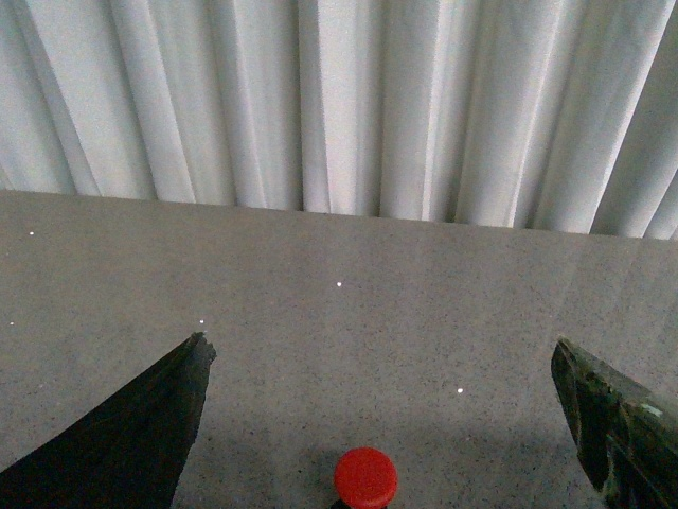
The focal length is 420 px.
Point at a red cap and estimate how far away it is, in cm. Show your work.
Pixel: (366, 477)
Opposite edges: (334, 478), (396, 478)
Span in the image = 396 - 334 = 62 px
Actual span ≈ 3.7 cm
Depth = focal length × actual span / span in the image = 420 × 3.7 / 62 = 25.1 cm
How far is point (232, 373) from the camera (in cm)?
41.7
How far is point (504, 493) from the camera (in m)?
0.309
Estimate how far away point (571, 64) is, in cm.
58.0
